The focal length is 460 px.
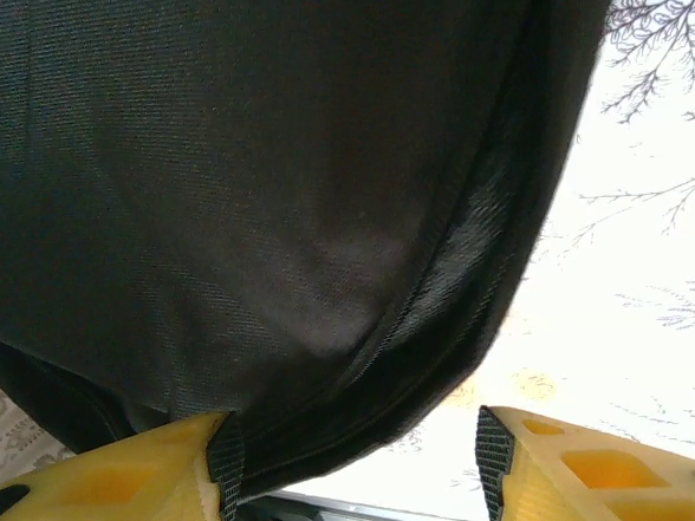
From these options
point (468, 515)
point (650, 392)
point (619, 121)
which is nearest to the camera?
point (619, 121)

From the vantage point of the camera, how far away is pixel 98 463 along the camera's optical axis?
0.232 feet

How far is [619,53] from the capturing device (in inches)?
5.27

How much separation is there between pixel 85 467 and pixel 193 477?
0.02m

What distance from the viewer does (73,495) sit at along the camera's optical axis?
2.45 inches

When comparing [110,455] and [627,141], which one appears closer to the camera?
[110,455]

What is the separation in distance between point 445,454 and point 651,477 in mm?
219

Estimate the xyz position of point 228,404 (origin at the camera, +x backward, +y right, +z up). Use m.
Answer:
(-0.157, -0.040, -0.049)

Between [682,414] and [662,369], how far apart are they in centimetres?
2.4

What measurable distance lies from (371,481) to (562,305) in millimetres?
198

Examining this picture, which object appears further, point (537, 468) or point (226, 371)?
point (226, 371)

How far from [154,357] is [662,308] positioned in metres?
0.18

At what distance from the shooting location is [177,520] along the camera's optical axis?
6.3 cm

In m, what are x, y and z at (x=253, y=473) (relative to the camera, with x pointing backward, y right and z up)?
(-0.153, -0.031, -0.070)

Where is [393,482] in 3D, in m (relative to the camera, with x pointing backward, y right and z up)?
(-0.304, 0.030, -0.146)

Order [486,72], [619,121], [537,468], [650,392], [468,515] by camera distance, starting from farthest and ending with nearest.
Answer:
[468,515] → [650,392] → [619,121] → [486,72] → [537,468]

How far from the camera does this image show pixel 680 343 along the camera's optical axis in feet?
0.56

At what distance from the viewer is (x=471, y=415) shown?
0.24 metres

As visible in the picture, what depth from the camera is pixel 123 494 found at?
0.07 metres

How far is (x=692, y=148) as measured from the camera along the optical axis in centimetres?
13.8

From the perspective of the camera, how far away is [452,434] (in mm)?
254

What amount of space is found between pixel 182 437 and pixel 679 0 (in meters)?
0.16

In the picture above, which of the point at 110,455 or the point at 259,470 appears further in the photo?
the point at 259,470
